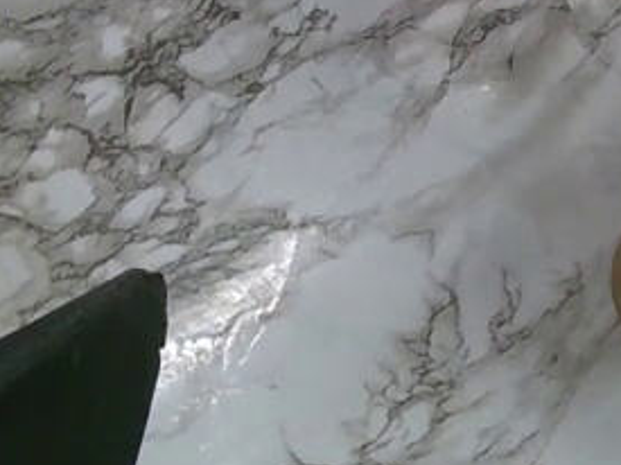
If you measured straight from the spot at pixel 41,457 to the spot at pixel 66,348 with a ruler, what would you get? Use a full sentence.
The spot at pixel 41,457 and the spot at pixel 66,348 sit about 0.5in from each other.
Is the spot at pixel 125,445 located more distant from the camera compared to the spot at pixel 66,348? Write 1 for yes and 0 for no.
1
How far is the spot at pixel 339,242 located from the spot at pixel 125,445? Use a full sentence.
The spot at pixel 125,445 lies at a distance from the spot at pixel 339,242 of about 9.8in.
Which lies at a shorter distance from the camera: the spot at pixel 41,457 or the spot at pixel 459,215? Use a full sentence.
Measured from the camera, the closer of the spot at pixel 41,457 and the spot at pixel 459,215 is the spot at pixel 41,457.
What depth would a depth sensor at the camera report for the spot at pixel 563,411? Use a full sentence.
The camera is separated from the spot at pixel 563,411 by 14.6in.
